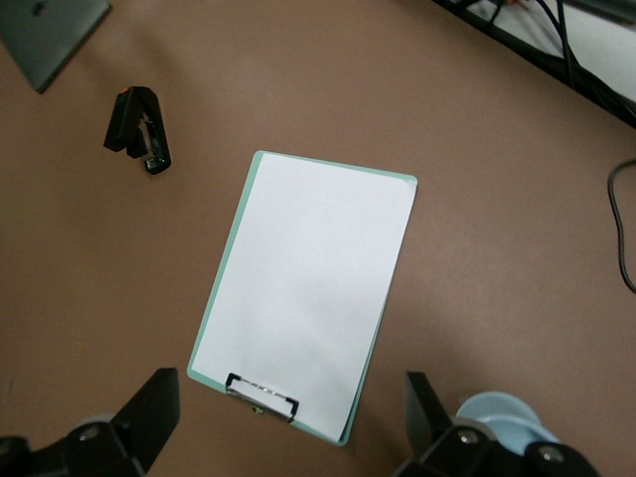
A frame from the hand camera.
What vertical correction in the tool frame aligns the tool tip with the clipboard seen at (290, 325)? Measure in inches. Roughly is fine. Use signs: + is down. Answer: 3
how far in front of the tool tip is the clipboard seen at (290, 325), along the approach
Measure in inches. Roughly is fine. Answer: 11
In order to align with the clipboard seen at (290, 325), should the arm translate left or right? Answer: left
